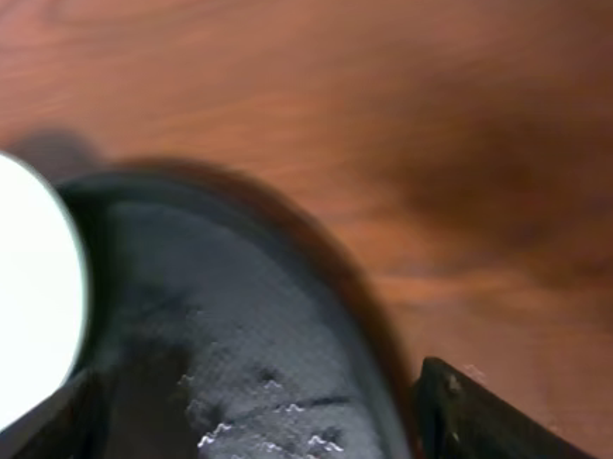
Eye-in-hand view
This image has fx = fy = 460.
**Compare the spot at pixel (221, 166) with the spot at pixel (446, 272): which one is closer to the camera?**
spot at pixel (446, 272)

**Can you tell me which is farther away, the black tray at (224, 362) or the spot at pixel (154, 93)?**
spot at pixel (154, 93)

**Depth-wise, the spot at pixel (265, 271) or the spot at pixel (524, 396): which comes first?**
spot at pixel (524, 396)

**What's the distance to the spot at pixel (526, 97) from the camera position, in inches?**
8.8

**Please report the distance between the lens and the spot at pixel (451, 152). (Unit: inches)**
9.0

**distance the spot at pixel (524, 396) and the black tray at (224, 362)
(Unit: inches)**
5.4

